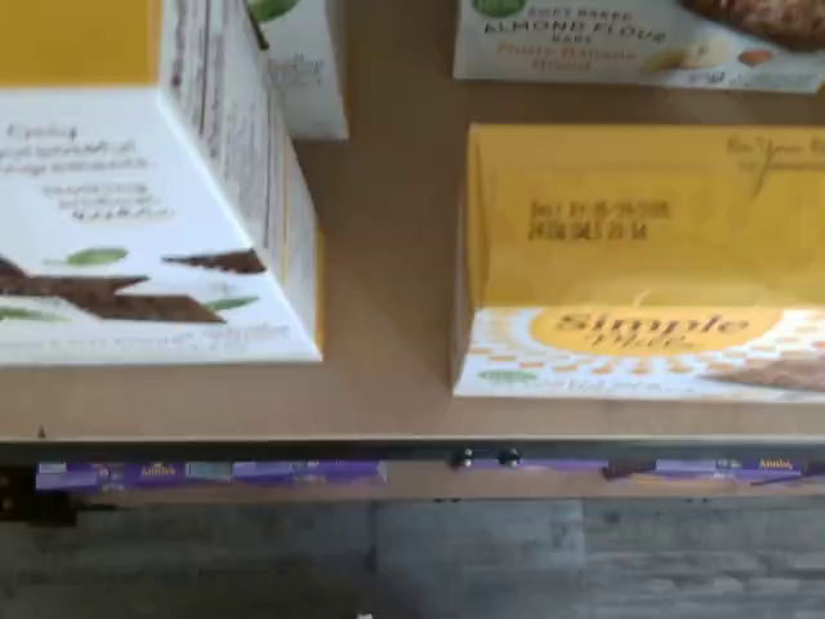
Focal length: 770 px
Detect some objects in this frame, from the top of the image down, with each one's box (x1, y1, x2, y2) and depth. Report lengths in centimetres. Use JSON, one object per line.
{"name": "white almond flour box", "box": [0, 0, 321, 365], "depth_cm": 15.2}
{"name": "white almond flour box", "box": [454, 0, 825, 93], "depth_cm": 30.4}
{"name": "white almond flour box", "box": [249, 0, 349, 141], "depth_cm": 26.6}
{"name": "yellow and white box", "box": [455, 125, 825, 402], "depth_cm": 17.2}
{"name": "purple package", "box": [469, 459, 608, 472], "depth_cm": 75.9}
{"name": "purple package", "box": [603, 459, 806, 482], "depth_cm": 78.0}
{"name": "purple package", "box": [233, 460, 385, 485], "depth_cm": 74.1}
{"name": "purple package", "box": [36, 462, 231, 491], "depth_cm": 73.2}

